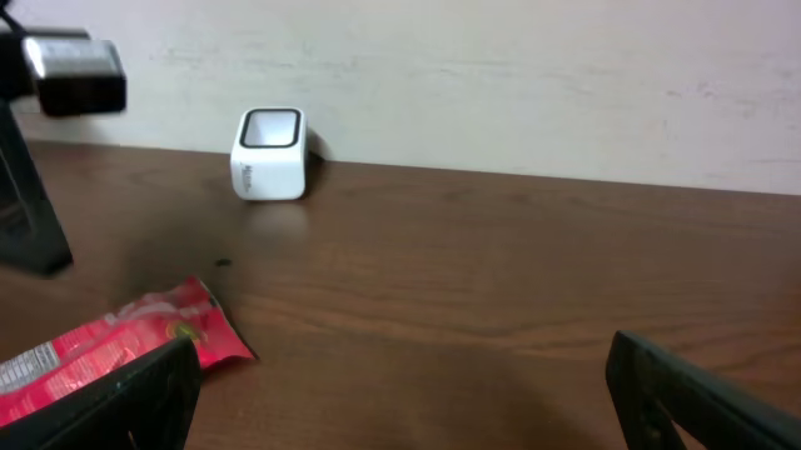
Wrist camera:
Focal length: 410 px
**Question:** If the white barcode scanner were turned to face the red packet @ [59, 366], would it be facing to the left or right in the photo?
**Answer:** Left.

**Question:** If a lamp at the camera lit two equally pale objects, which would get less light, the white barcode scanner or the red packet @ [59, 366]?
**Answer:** The white barcode scanner.

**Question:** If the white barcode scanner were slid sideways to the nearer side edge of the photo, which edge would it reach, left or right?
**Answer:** Left.

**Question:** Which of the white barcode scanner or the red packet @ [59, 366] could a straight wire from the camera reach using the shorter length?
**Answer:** The red packet.

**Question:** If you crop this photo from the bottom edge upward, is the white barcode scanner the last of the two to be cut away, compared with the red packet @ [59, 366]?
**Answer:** Yes.

